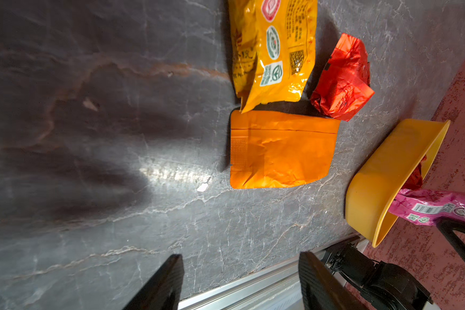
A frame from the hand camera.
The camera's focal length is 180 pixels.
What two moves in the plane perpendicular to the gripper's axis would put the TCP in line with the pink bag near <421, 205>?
27.3cm right and 9.4cm down.
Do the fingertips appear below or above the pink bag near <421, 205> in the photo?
Below.
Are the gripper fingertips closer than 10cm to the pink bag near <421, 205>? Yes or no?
No.
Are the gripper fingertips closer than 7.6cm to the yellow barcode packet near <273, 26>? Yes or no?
No.
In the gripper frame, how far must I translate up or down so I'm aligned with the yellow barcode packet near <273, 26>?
10.4cm up.
